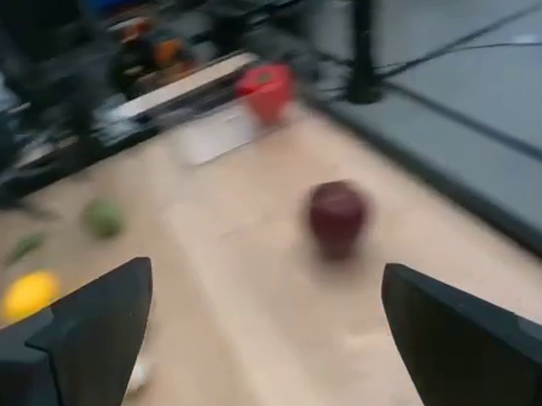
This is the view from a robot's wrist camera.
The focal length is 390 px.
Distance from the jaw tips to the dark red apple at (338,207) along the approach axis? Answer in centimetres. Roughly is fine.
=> 26 centimetres
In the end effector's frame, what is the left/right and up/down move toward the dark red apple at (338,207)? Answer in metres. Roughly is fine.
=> 0.09 metres to the right, 0.08 metres down
